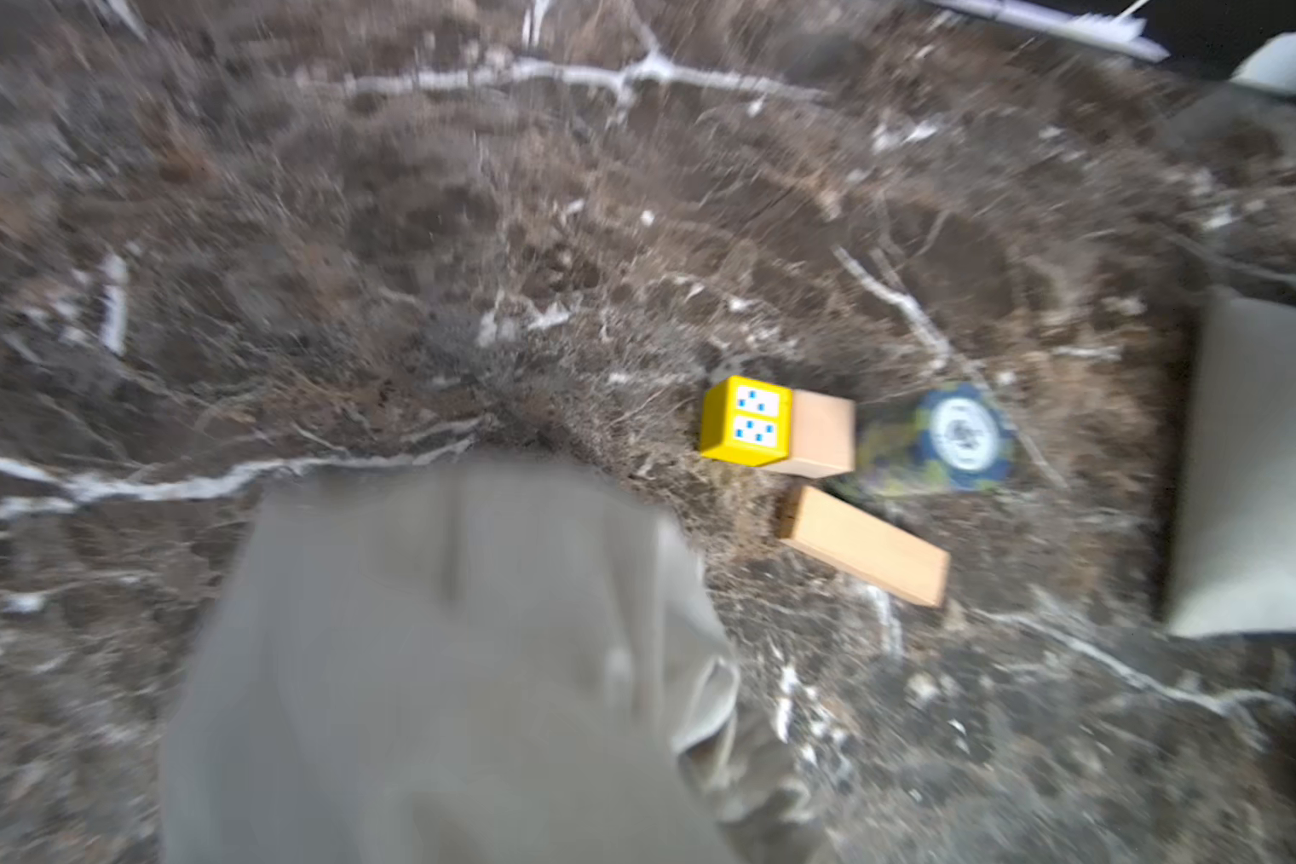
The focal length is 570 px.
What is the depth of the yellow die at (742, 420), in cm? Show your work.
Actual size ~ 3.7 cm
Edge pixels: (702, 417), (790, 425)
Size in the image = sqrt((790 - 702)**2 + (425 - 417)**2) = 88 px
Depth = focal length * actual size / size in the image = 570 * 3.7 / 88 = 24.0 cm
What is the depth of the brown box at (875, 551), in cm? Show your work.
Actual size ~ 8.1 cm
Edge pixels: (786, 508), (944, 585)
Size in the image = sqrt((944 - 786)**2 + (585 - 508)**2) = 176 px
Depth = focal length * actual size / size in the image = 570 * 8.1 / 176 = 26.2 cm
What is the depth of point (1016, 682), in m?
0.272
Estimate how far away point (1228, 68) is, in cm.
43.2
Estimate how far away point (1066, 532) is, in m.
0.296
